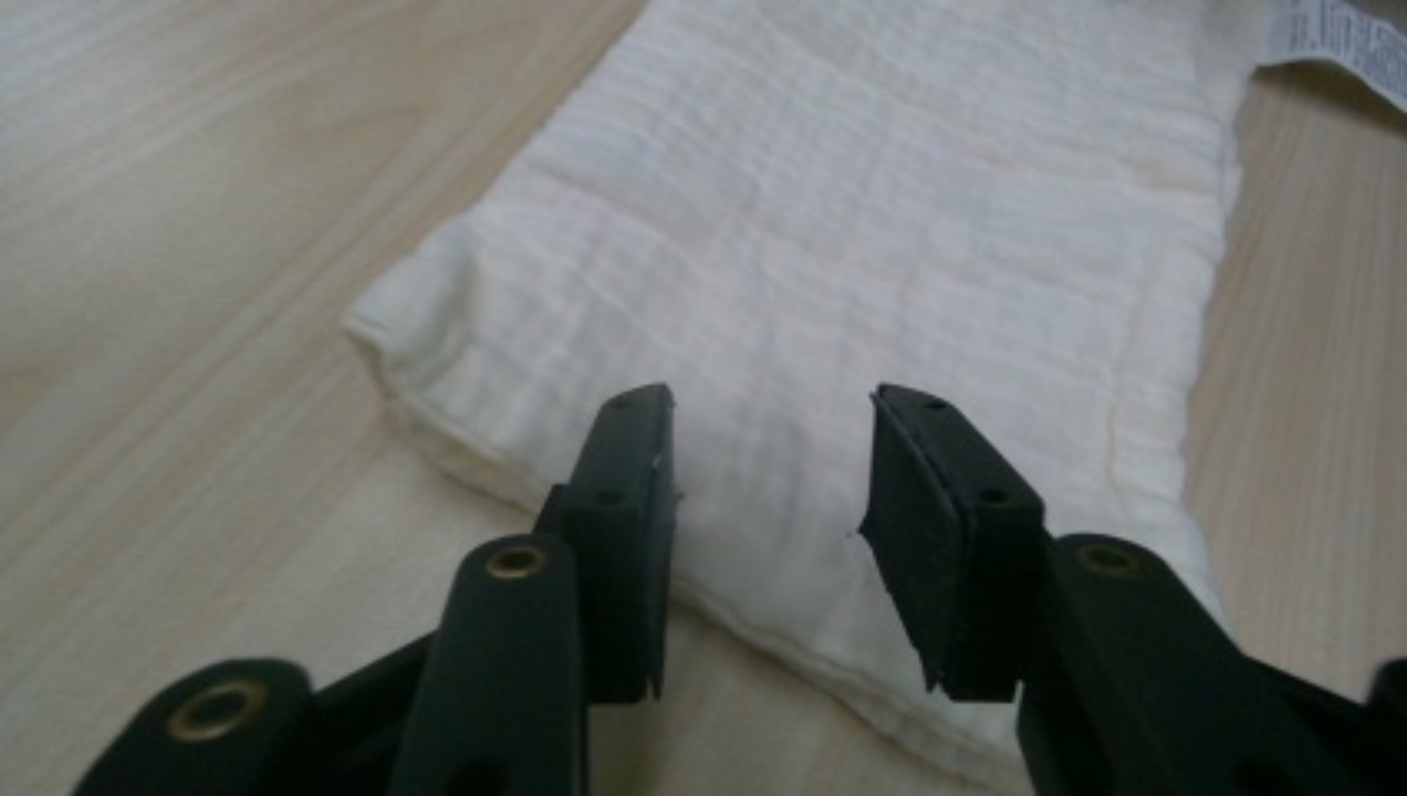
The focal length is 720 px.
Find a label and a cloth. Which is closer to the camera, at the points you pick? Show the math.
Label: at (1338, 44), depth ≈ 22.7 cm
Cloth: at (864, 217), depth ≈ 15.6 cm
Comparison: 15.6 < 22.7
Closer: cloth
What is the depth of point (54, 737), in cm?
9.3
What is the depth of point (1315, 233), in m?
0.189
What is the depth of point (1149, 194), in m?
0.177
